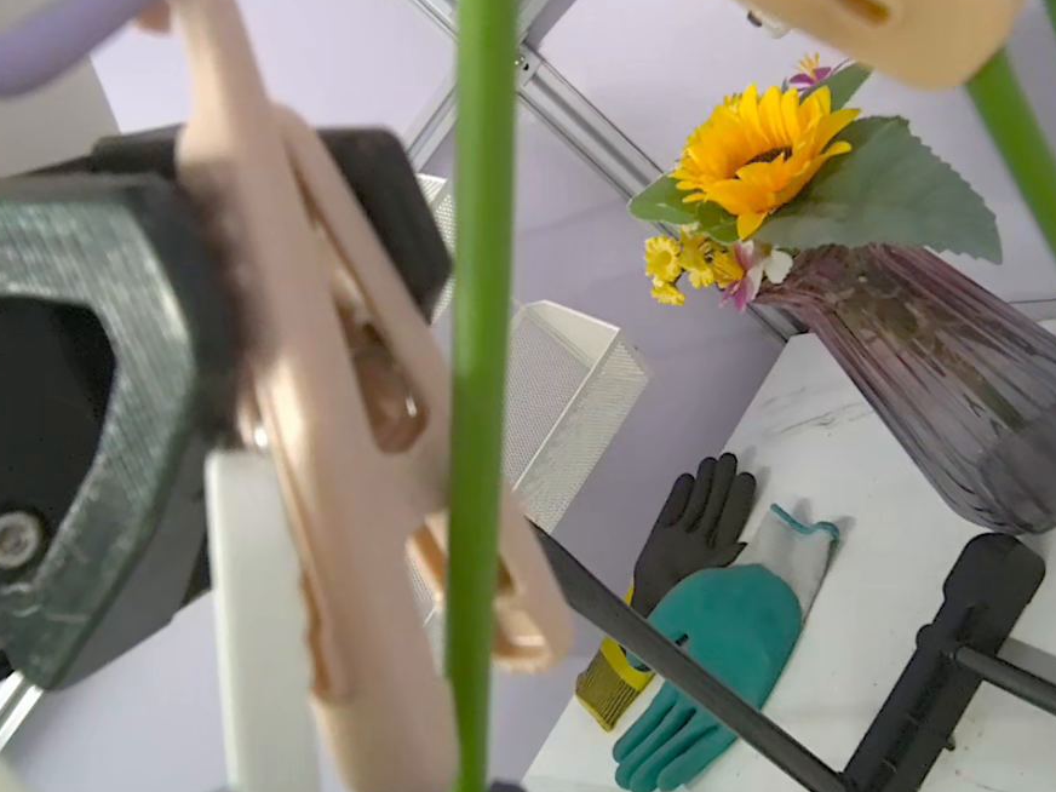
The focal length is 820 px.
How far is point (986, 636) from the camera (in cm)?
42.2
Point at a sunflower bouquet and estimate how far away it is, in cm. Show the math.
Pixel: (798, 171)
Endpoints: (631, 211), (930, 152)
Apparent size = √((930 − 631)² + (211 − 152)²) = 305 px
True size ≈ 12.5 cm
Distance from the camera = focal length × true size / apparent size = 820 × 12.5 / 305 = 33.6 cm
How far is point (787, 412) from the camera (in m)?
0.717
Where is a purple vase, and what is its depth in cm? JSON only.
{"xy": [1016, 424], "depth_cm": 42.2}
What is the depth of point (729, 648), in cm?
56.4
